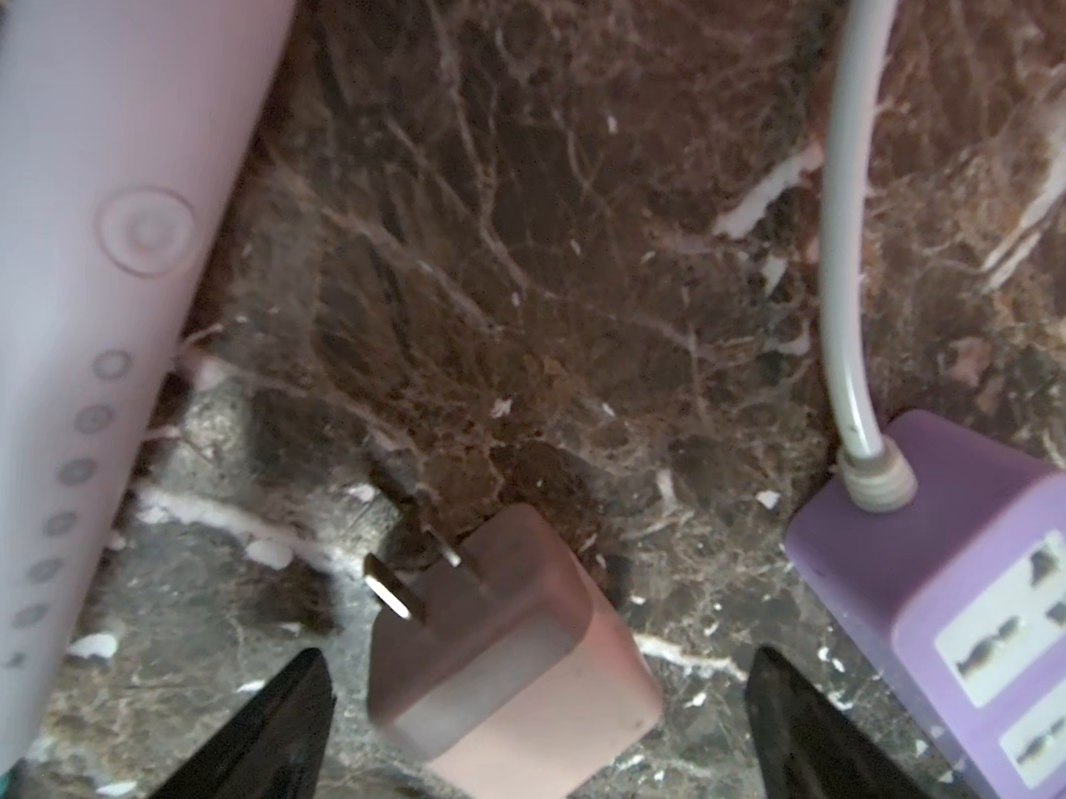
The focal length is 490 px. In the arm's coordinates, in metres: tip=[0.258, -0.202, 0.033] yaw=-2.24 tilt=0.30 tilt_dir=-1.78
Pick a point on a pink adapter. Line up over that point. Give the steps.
Pink adapter: at (512, 668)
Going straight down, the gripper lands at: (535, 672)
Offset right in the image ≈ -0.006 m
Offset up in the image ≈ 0.011 m
Image right, in the arm's axes = (cos(yaw), sin(yaw)) = (cos(-2.24), sin(-2.24)) = (-0.620, -0.784)
Image up, in the arm's axes = (-sin(yaw), cos(yaw)) = (0.784, -0.620)
Move = offset right × image right + offset up × image up = -0.006 × (-0.620, -0.784) + 0.011 × (0.784, -0.620) = (0.012, -0.002) m
New position = tip + move = (0.258, -0.202) + (0.012, -0.002) = (0.270, -0.204) m
Distance to move = √(0.012² + (-0.002)²) = 0.012 m
Lined up before the move (within 0.02 m)? 0.012 < 0.02, so yes
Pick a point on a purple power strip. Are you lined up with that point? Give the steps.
Purple power strip: at (986, 614)
Going straight down, the gripper lands at: (535, 672)
Offset right in the image ≈ 0.095 m
Offset up in the image ≈ 0.002 m
Image right, in the arm's axes = (cos(yaw), sin(yaw)) = (cos(-2.24), sin(-2.24)) = (-0.620, -0.784)
Image up, in the arm's axes = (-sin(yaw), cos(yaw)) = (0.784, -0.620)
Move = offset right × image right + offset up × image up = 0.095 × (-0.620, -0.784) + 0.002 × (0.784, -0.620) = (-0.057, -0.076) m
New position = tip + move = (0.258, -0.202) + (-0.057, -0.076) = (0.201, -0.278) m
Distance to move = √((-0.057)² + (-0.076)²) = 0.095 m
Lined up (within 0.02 m)? 0.095 ≥ 0.02, so no
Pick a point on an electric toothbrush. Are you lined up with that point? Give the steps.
Electric toothbrush: at (34, 348)
Going straight down, the gripper lands at: (535, 672)
Offset right in the image ≈ -0.062 m
Offset up in the image ≈ 0.064 m
Image right, in the arm's axes = (cos(yaw), sin(yaw)) = (cos(-2.24), sin(-2.24)) = (-0.620, -0.784)
Image up, in the arm's axes = (-sin(yaw), cos(yaw)) = (0.784, -0.620)
Move = offset right × image right + offset up × image up = -0.062 × (-0.620, -0.784) + 0.064 × (0.784, -0.620) = (0.089, 0.009) m
New position = tip + move = (0.258, -0.202) + (0.089, 0.009) = (0.347, -0.193) m
Distance to move = √(0.089² + 0.009²) = 0.089 m
Lined up (within 0.02 m)? 0.089 ≥ 0.02, so no
